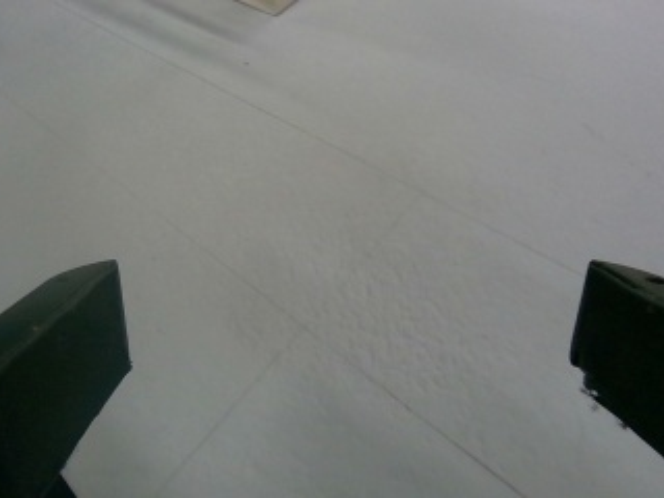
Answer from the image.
Query: Is pixel (28, 262) less than 500 millimetres away from where the picture was taken? True or false?
Result: true
Query: Does pixel (503, 349) lie farther from the camera than pixel (46, 187)? True or false?
Result: false
Query: closest to cam between pixel (399, 476) and pixel (341, 239)?
Result: pixel (399, 476)
Query: How much distance separates the camera from pixel (590, 424)? [millimeters] Just the number.
Result: 171
Query: Say how far pixel (503, 349) is from pixel (46, 187). [millimeters] Just the number.
Result: 265
Query: Quick one: depth of pixel (409, 310)? [millimeters] Just the number.
Result: 200
